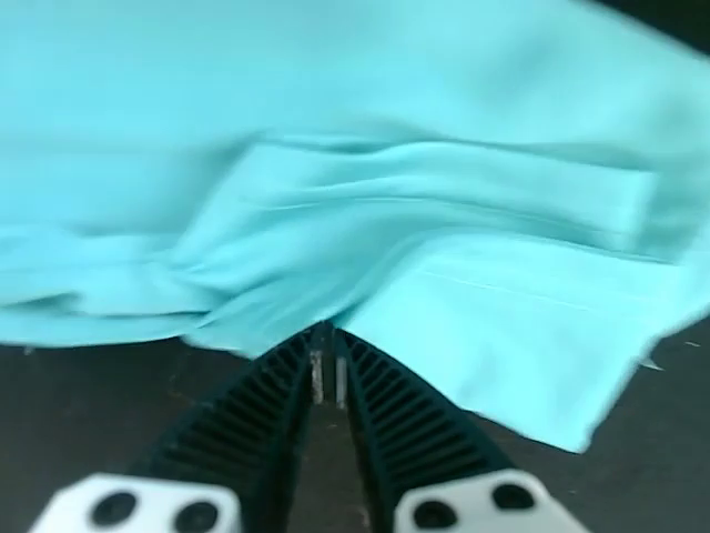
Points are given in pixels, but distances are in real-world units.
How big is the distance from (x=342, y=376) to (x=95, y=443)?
0.550ft

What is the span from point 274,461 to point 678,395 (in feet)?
0.568

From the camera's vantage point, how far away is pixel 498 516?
0.073 m

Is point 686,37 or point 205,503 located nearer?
point 205,503

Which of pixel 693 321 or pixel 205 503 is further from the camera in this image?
pixel 693 321

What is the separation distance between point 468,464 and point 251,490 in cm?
3.6

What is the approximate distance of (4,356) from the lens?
198 mm

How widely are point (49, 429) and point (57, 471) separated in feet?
0.100

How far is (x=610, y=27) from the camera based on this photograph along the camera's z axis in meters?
0.131

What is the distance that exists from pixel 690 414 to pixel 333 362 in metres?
0.160

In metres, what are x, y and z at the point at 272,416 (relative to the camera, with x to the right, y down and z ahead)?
(-0.018, 0.028, 0.095)

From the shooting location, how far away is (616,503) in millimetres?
228

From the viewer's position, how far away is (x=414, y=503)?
0.074 meters

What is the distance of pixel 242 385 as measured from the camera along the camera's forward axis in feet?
0.334

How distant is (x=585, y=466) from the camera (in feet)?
0.706

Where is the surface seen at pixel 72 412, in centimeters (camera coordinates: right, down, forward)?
(-12.5, 6.2, 21.3)

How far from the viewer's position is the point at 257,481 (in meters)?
0.080

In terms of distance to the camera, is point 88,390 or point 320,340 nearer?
point 320,340

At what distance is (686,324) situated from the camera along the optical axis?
0.176 meters

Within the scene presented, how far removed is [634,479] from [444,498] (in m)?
0.186

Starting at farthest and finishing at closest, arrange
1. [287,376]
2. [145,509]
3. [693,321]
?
[693,321]
[287,376]
[145,509]

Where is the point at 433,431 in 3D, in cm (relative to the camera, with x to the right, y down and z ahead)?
(1.2, 3.0, 9.2)

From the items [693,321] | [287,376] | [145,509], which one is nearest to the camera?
[145,509]
